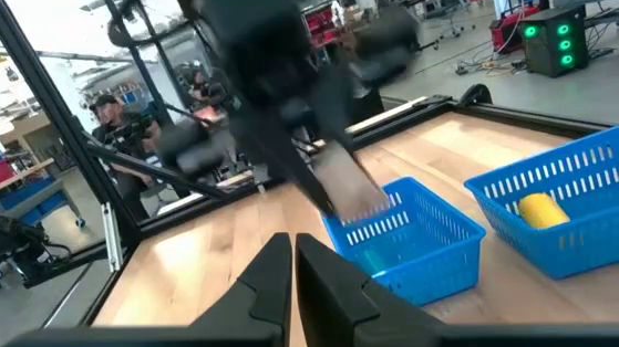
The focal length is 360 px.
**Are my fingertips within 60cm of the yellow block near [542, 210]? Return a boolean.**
True

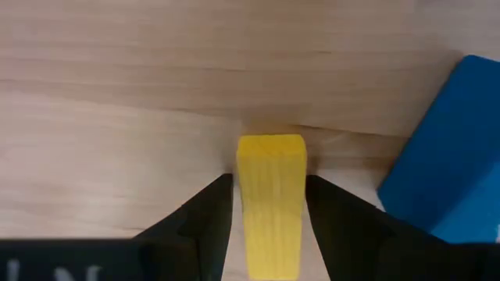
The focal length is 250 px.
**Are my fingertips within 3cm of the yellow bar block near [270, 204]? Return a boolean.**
True

